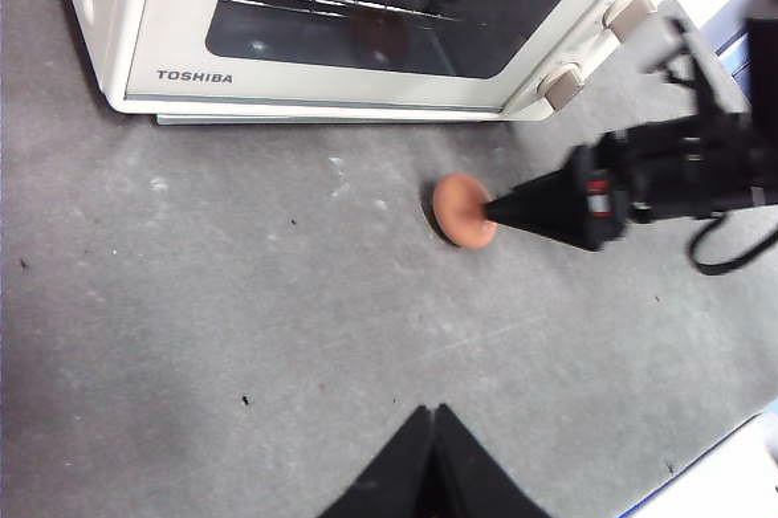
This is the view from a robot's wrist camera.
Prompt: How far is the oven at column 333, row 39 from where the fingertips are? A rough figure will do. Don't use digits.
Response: Twenty-nine centimetres.

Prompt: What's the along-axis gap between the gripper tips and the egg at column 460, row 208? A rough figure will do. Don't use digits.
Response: Thirty-two centimetres.

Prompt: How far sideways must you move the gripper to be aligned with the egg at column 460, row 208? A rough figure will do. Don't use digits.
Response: Right by two centimetres.

